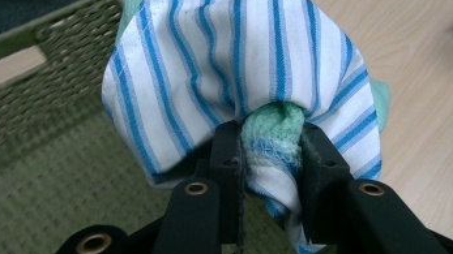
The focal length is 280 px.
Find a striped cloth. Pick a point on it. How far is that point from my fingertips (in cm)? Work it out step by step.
Where the fingertips would meet: at (265, 145), depth ≈ 11.4 cm
Striped cloth: at (230, 46), depth ≈ 9.4 cm
Ahead = object depth - fingertip depth = 9.4 - 11.4 = -2.0 cm
Right of the fingertips ≈ -1.3 cm
Down from the fingertips ≈ -3.4 cm
Distance = sqrt(ahead^2 + right^2 + down^2) = sqrt((-2.0)^2 + (-1.3)^2 + (-3.4)^2) = 4.2 cm
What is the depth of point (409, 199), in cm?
32.7
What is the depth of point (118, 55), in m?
0.100
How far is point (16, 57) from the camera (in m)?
0.362
